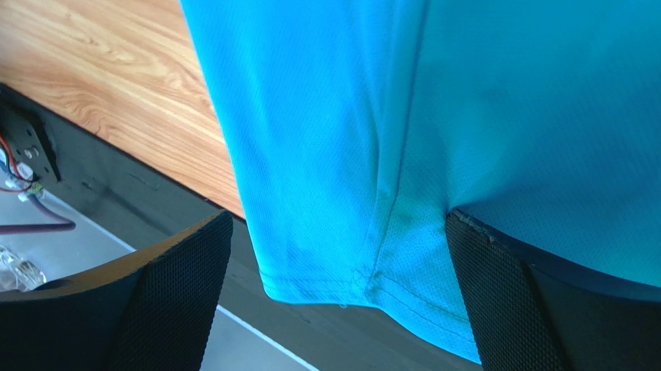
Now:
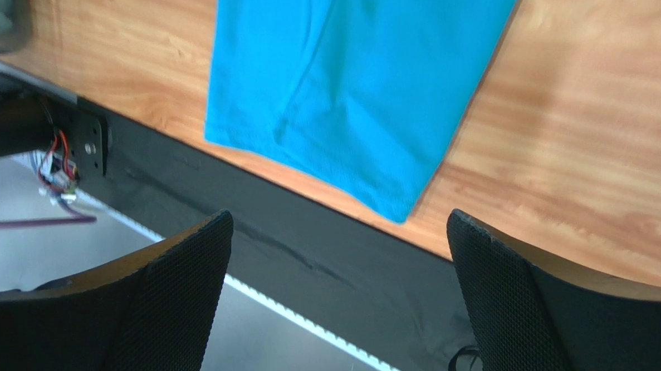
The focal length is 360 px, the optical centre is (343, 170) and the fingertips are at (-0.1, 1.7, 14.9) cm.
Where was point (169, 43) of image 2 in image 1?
[72, 23]
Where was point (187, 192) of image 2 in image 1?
[153, 213]
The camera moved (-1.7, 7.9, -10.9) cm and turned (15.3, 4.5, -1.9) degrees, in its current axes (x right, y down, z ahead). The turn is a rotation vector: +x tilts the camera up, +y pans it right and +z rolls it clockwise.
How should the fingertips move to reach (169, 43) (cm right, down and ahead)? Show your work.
In image 1: (72, 23)
Lens distortion: small
Corrected for the turn = (72, 23) rotated by (-15.3, -4.5, 1.9) degrees = (51, 112)
Shift in x = 51 - 169 = -118 px
Pixels from centre = 51 - 343 = -292 px
Depth = (focal length * move right - pixels from centre * move ahead) / shift = (360 * (-1.7) - (-292) * (-10.9)) / (-118) = (-612 - 3182.8) / (-118) = -3794.8 / (-118) = 32.2 cm
Right of the camera ≈ -15.7 cm
Down from the camera ≈ -11.5 cm
From the fingertips = (right, down, depth) - fingertips = (-15.7, -11.5, 32.2) - (-0.1, 1.7, 14.9) = (-15.6, -13.2, 17.3) cm
Between the fingers? no
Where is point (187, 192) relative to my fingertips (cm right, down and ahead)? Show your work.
In image 1: (153, 213)
Lens distortion: small
Corrected for the turn = (153, 213) rotated by (-15.3, -4.5, 1.9) degrees = (96, 313)
Shift in y = 313 - 192 = 121 px
Pixels from centre = 313 - 170 = 143 px
Depth = (focal length * move down - pixels from centre * move ahead) / shift = (360 * 7.9 - 143 * (-10.9)) / 121 = (2844 - (-1558.7)) / 121 = 4402.7 / 121 = 36.4 cm
Right of the camera = (x - centre x) * depth / focal length = (187 - 343) * 36.4 / 360 = -15.8 cm
Down from the camera = (y - centre y) * depth / focal length = (192 - 170) * 36.4 / 360 = 2.2 cm
From the fingertips = (right, down, depth) - fingertips = (-15.8, 2.2, 36.4) - (-0.1, 1.7, 14.9) = (-15.7, 0.5, 21.5) cm
Between the fingers? no
